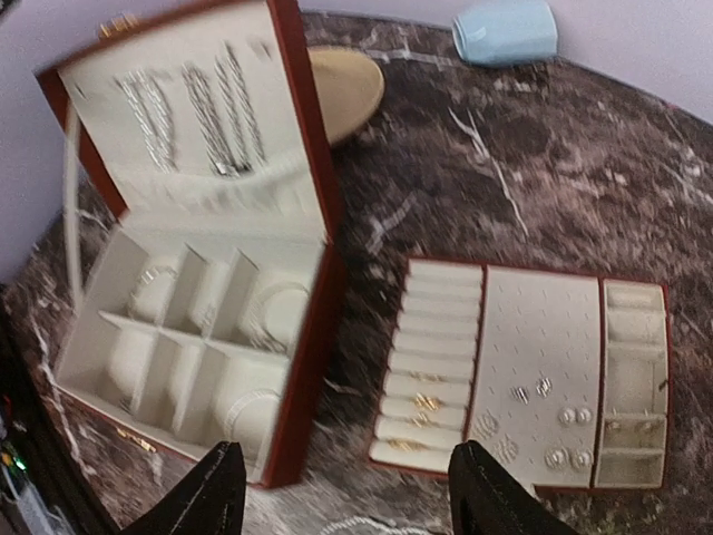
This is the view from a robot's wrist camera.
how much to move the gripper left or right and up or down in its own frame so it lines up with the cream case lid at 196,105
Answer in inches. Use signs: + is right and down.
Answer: -4.0, -3.5
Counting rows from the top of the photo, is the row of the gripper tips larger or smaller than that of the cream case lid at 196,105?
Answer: larger
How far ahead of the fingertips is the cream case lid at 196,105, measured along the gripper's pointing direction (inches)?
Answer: 7.4
